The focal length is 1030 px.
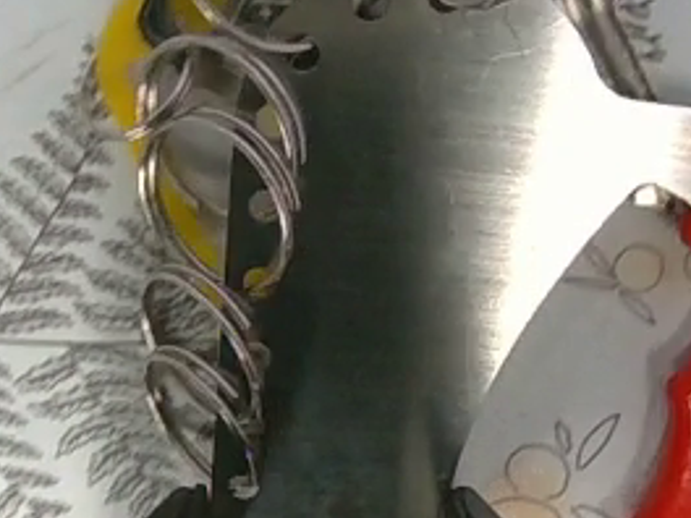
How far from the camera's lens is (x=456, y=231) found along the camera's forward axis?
12.8cm

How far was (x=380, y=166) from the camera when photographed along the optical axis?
0.126 meters

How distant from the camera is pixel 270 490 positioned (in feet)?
0.454

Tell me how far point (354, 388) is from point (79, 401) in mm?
44

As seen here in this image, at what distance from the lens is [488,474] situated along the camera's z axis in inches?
5.86

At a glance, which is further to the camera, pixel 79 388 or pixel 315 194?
pixel 79 388

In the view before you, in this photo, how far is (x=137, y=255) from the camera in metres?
0.142

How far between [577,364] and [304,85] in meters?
0.054

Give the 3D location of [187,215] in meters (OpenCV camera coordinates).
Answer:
(-0.021, -0.006, 0.138)

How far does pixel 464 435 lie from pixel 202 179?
0.159 ft

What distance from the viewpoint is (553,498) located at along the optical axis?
14.9 centimetres

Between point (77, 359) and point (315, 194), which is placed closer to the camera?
point (315, 194)

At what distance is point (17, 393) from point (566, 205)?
84 mm

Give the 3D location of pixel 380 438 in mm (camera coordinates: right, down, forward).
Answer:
(5, 24, 137)

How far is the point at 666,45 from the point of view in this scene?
0.421 ft

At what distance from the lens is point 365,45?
12.3 centimetres

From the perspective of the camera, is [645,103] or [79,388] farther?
[79,388]

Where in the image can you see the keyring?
(252,121)
